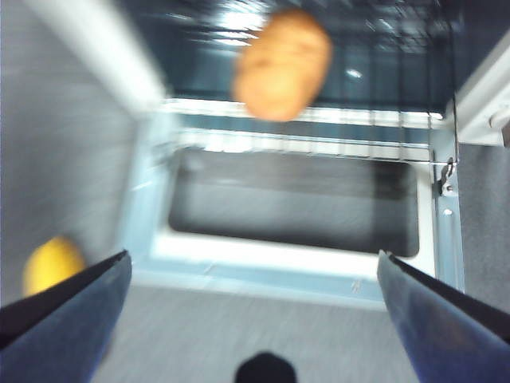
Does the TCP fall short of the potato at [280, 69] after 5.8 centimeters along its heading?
Yes
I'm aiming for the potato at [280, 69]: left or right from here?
Right
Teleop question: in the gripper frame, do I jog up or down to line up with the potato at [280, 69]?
Up
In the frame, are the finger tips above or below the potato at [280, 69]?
Below
